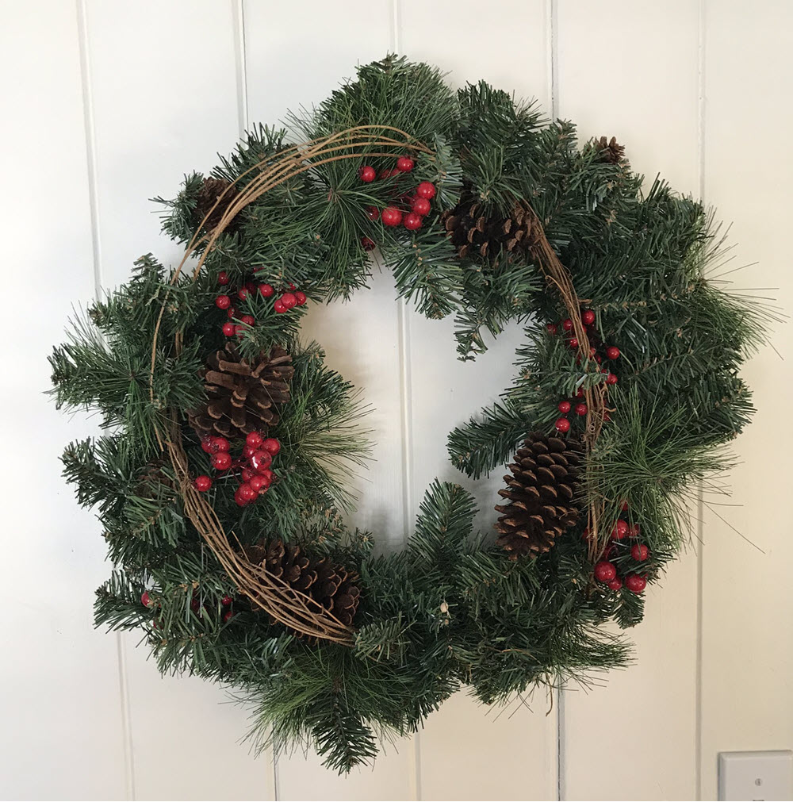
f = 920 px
Could you tell me the width of the evergreen wreath near column 296, row 427?
A) 61.2 centimetres
B) 40.3 centimetres
C) 92.8 centimetres
-> A)
What's the biggest dimension of the large pine cone near column 539, row 494?
A) 11.0 centimetres
B) 5.4 centimetres
C) 22.3 centimetres
D) 2.7 centimetres
-> A)
how wide would u say the large pine cone near column 539, row 494 is
A) 1.5 centimetres
B) 3.2 centimetres
C) 6.7 centimetres
-> C)
What's the straight distance from the evergreen wreath near column 296, row 427 over to the berry cluster near column 593, row 354?
A) 9.5 centimetres
B) 26.5 centimetres
C) 44.3 centimetres
D) 15.8 centimetres
-> B)
